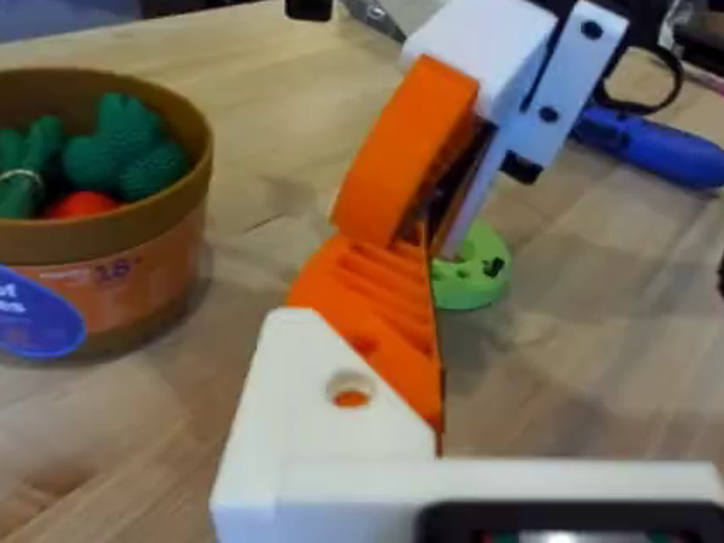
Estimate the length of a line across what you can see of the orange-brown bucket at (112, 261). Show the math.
Physical size ≈ 15.5 cm
Edge pixels: (48, 69), (48, 357)
Size in pixels = 357 - 69 = 288 px
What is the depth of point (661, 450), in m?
0.358
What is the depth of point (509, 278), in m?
0.448
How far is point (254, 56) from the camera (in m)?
0.632
